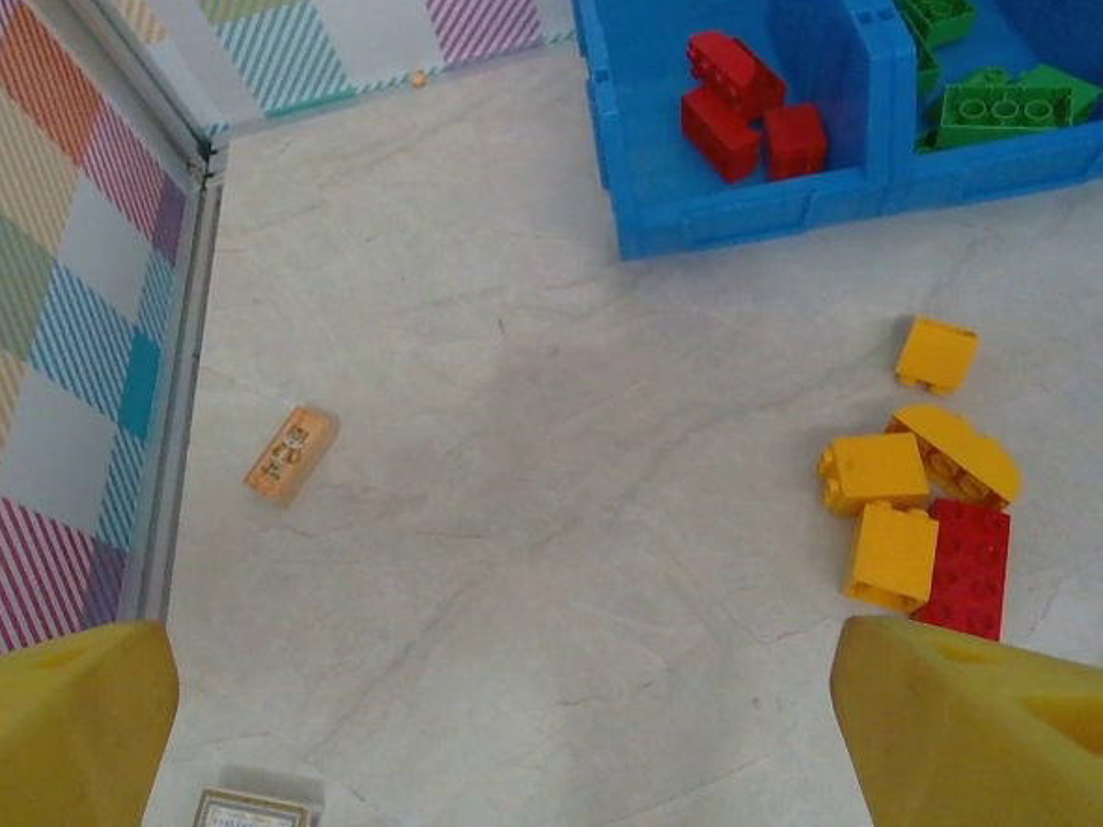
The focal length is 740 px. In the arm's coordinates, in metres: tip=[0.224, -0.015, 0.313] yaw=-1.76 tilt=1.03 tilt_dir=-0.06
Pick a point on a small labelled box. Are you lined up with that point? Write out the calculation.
Small labelled box: at (305, 435)
Where the gripper would land if it went straight down: (631, 786)
Error right in the image: about -0.181 m
Error up in the image: about 0.195 m
Image right, in the arm's axes = (cos(yaw), sin(yaw)) = (cos(-1.76), sin(-1.76)) = (-0.188, -0.982)
Image up, in the arm's axes = (-sin(yaw), cos(yaw)) = (0.982, -0.188)
Move = error right * image right + error up * image up = -0.181 * (-0.188, -0.982) + 0.195 * (0.982, -0.188) = (0.226, 0.141) m
Goal = tip + move = (0.224, -0.015) + (0.226, 0.141) = (0.450, 0.126) m
Distance to move = sqrt(0.226^2 + 0.141^2) = 0.266 m
Lined up (within 0.02 m)? 0.266 >= 0.02, so no
